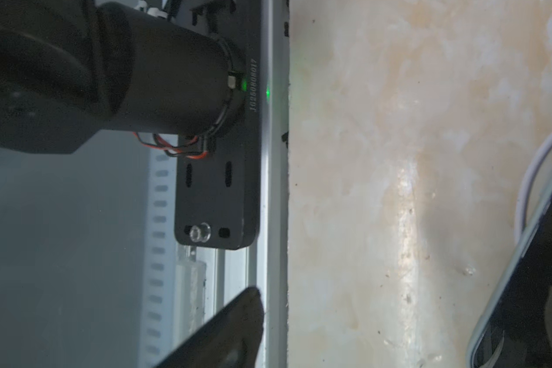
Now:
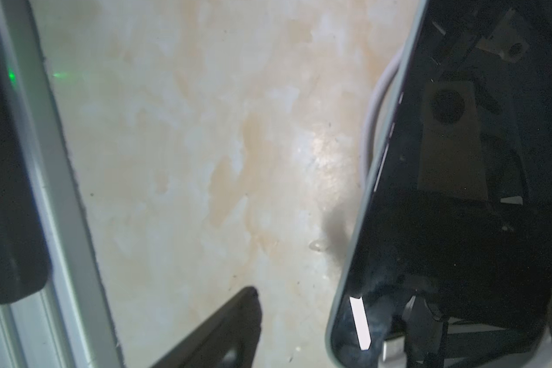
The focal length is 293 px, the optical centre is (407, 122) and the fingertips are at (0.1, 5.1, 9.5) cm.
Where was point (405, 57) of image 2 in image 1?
out of view
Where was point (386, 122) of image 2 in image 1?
out of view
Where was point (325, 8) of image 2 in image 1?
[504, 74]
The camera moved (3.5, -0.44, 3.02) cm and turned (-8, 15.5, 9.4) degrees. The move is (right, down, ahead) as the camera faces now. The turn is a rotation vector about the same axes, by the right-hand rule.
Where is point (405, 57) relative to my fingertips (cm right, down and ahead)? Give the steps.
Match in image 1: out of view, so can't triangulate
Depth ≈ 10.1 cm
Right of the camera ≈ 0.0 cm
Down from the camera ≈ -2.1 cm
Offset = (right, down, depth) - fingertips = (0.0, -2.1, 10.1) - (0.1, 5.1, 9.5) = (-0.1, -7.2, 0.6) cm
Is that point where the fingertips would close? no
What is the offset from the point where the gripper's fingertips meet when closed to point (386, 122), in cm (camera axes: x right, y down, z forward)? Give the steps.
Match in image 1: out of view, so can't triangulate
Depth ≈ 10.4 cm
Right of the camera = (x - centre x) · depth / focal length = (386 - 407) · 10.4 / 293 = -0.7 cm
Down from the camera = (y - centre y) · depth / focal length = (122 - 122) · 10.4 / 293 = 0.0 cm
Offset = (right, down, depth) - fingertips = (-0.7, 0.0, 10.4) - (0.1, 5.1, 9.5) = (-0.8, -5.1, 0.9) cm
Is that point where the fingertips would close? no
